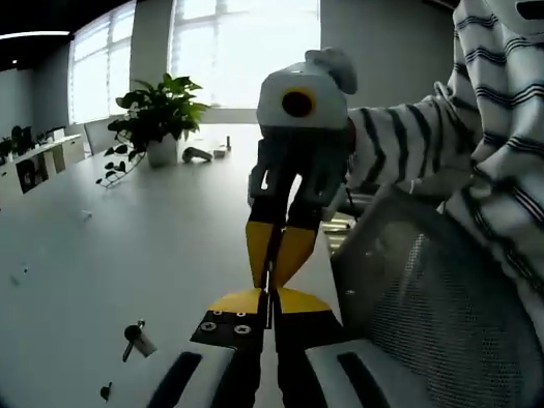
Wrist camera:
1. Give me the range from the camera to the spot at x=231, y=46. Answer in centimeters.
196 cm.
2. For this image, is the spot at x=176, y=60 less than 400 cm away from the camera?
Yes.
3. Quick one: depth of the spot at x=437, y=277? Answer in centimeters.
19 cm.
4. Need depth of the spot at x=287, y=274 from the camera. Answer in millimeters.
135 mm.
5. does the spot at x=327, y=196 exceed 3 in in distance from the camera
Yes.
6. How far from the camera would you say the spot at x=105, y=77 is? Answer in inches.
83 in.
